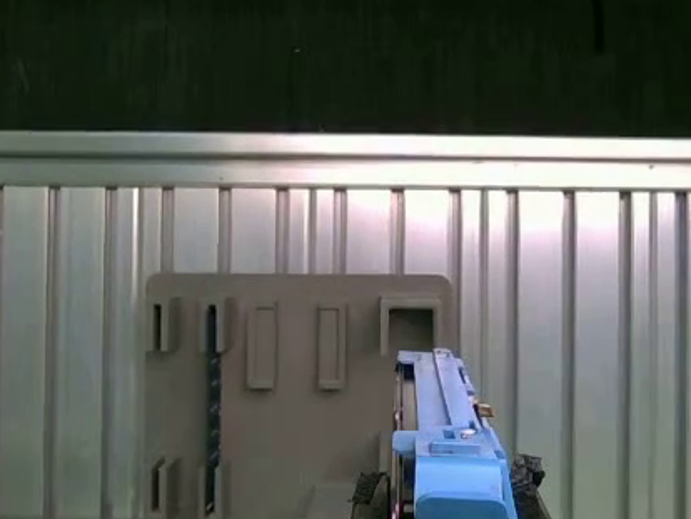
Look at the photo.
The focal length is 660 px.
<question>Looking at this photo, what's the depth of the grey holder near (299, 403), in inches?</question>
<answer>17.8</answer>
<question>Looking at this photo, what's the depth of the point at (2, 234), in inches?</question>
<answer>18.7</answer>
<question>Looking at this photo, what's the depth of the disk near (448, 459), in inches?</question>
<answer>5.2</answer>
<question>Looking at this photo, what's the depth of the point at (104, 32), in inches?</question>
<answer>50.5</answer>
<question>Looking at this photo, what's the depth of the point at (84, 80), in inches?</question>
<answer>50.8</answer>
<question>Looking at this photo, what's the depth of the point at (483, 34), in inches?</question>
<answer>48.1</answer>
